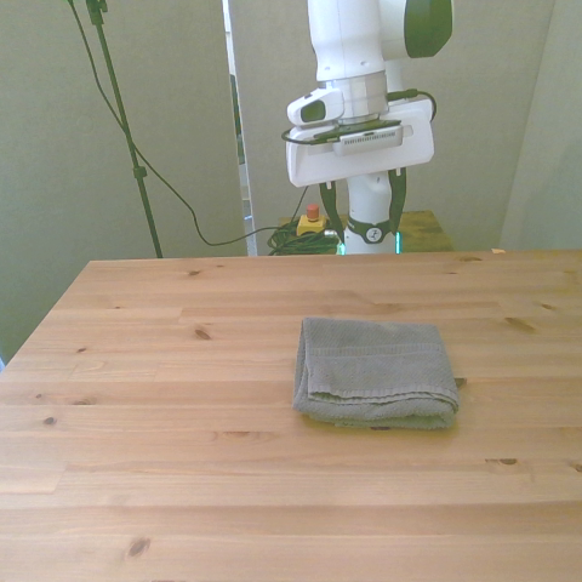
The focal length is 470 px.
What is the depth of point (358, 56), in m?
0.551
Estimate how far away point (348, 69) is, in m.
0.555
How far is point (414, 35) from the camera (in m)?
0.597
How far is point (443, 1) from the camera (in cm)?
57.7
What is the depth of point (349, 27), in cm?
53.4
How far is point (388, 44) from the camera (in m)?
0.612
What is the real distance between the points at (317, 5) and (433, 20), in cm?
15.1
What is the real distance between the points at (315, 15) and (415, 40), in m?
0.141
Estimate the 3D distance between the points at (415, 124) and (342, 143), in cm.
9.7
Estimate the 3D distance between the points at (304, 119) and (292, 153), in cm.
4.6
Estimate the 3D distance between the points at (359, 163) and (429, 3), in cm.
20.3
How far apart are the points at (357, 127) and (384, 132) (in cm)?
4.5
